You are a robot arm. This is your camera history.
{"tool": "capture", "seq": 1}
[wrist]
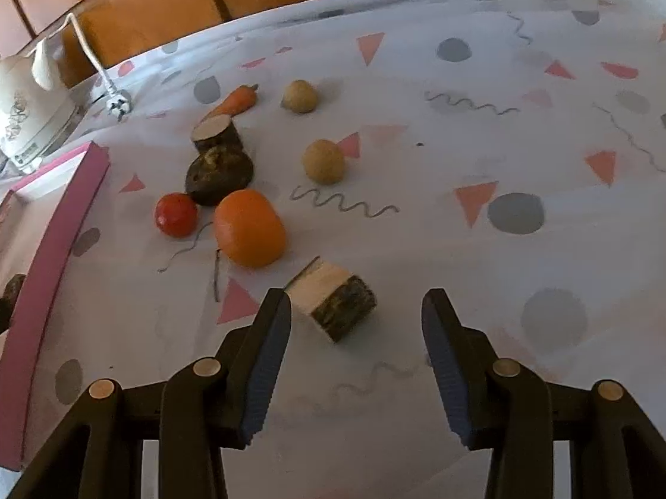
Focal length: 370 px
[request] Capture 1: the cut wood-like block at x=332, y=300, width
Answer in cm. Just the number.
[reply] 3.2
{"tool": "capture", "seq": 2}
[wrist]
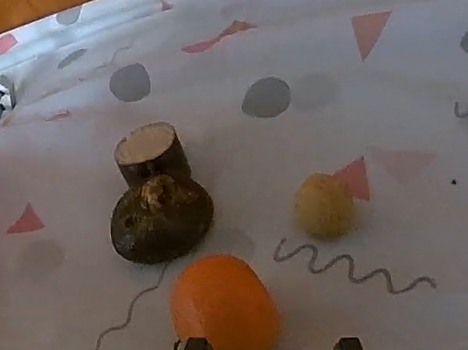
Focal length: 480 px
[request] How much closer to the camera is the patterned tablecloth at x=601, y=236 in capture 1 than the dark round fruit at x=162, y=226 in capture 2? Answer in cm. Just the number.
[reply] 4.8
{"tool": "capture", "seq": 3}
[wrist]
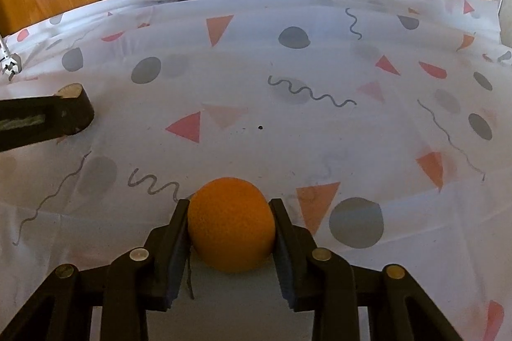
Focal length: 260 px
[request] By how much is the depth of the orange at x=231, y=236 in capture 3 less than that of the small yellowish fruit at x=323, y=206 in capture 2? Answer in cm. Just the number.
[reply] 10.2
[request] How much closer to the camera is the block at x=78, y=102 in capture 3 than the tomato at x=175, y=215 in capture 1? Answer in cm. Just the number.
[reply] 4.0
